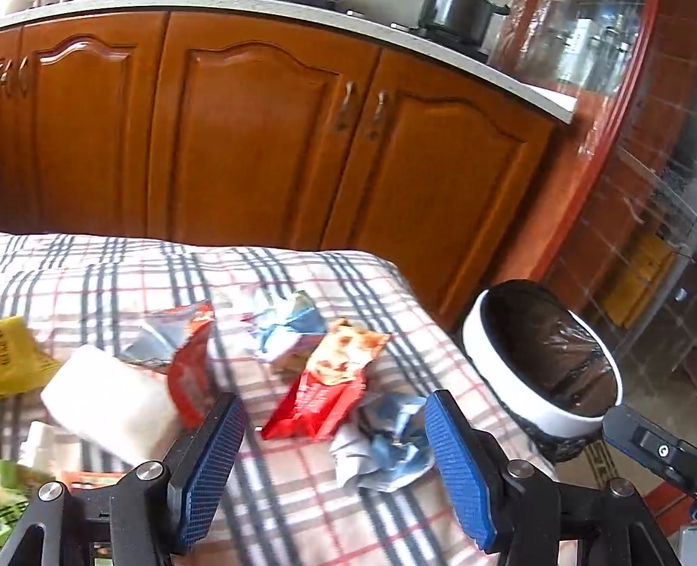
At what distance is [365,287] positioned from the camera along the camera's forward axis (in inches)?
15.57

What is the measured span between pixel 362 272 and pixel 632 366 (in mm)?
1190

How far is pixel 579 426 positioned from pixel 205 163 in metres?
0.882

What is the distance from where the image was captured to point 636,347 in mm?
1020

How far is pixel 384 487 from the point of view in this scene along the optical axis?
0.216 meters

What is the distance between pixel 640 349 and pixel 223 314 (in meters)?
1.346

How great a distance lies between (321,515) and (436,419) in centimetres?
13.9

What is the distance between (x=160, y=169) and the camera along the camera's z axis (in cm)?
81.9

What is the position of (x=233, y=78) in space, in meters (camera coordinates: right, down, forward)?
(-0.247, -0.455, 0.710)

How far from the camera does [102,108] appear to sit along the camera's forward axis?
0.704m

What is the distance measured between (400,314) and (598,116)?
30.78 inches

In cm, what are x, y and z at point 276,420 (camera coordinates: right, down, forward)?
(-4.6, 9.0, 23.0)

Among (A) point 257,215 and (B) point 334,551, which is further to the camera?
(A) point 257,215

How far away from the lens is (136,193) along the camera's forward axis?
0.852 metres

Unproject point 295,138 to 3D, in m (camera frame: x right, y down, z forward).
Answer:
(-0.117, -0.329, 0.802)

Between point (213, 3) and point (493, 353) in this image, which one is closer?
point (493, 353)

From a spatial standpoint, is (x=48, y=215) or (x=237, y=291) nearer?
(x=237, y=291)

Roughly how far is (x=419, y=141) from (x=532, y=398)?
2.205 feet

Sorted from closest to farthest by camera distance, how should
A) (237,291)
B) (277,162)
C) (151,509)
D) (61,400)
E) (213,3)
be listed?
(151,509) → (61,400) → (237,291) → (213,3) → (277,162)

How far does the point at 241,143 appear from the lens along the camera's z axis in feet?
2.628

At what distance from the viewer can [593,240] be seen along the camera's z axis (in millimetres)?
738

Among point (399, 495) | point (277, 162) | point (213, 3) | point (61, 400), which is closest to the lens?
point (61, 400)

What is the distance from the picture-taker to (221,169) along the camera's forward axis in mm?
835
